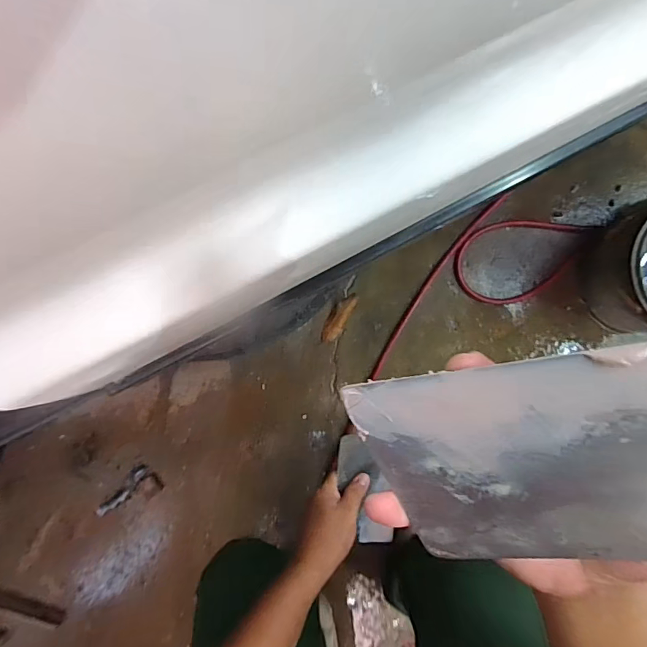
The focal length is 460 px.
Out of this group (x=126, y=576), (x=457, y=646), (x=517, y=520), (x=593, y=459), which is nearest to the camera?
(x=593, y=459)

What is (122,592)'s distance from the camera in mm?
1019

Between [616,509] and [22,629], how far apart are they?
132.4 cm

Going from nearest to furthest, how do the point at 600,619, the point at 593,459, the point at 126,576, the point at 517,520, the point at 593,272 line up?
the point at 593,459 < the point at 517,520 < the point at 600,619 < the point at 593,272 < the point at 126,576

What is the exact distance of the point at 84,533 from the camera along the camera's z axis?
1024 millimetres

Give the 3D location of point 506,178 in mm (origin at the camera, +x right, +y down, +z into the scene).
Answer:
(163, -129, 414)

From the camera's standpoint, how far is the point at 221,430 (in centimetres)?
101.4

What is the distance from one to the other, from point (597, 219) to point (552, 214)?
3.18 inches

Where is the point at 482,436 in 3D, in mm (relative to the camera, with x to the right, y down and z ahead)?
(66, 47, 193)

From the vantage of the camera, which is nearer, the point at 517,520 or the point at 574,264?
the point at 517,520

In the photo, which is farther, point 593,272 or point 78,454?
point 78,454

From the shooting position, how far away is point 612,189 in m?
0.924

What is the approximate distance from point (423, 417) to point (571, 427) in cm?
5.6

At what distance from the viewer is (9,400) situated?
12.00 inches

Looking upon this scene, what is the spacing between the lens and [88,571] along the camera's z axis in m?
1.029

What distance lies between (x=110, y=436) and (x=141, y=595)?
1.156 feet

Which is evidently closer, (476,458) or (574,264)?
(476,458)

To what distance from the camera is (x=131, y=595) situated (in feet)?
3.333

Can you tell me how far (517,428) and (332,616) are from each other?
954mm

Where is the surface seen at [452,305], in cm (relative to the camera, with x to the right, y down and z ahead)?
(26.7, -3.8, 95.6)

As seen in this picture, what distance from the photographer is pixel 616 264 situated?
2.733 feet

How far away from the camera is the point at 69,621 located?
1.034 meters

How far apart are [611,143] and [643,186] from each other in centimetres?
10.3
